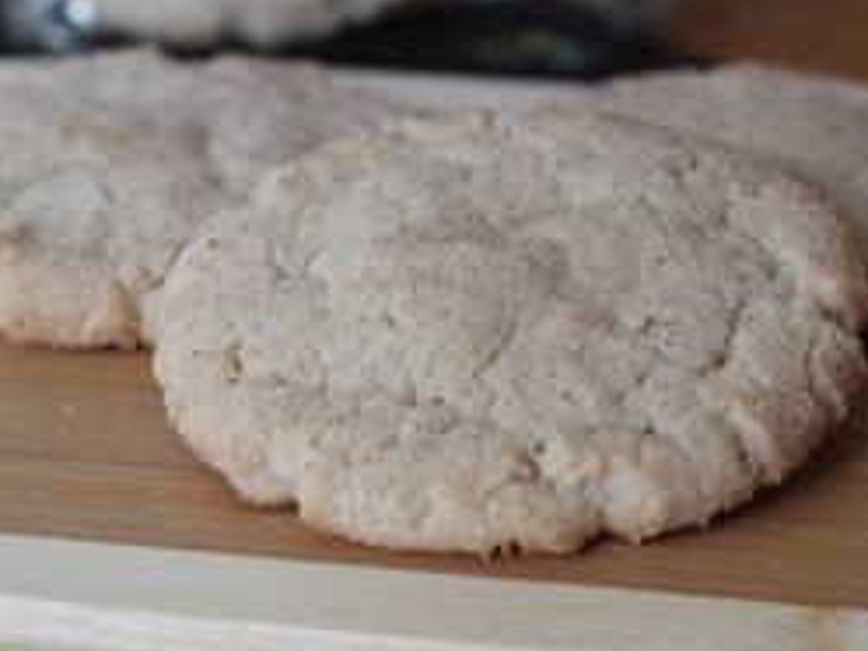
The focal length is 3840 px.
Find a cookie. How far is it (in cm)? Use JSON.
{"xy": [512, 334], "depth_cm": 42.5}
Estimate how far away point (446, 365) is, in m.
0.420
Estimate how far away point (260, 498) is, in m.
0.419
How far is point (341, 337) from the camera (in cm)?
42.7
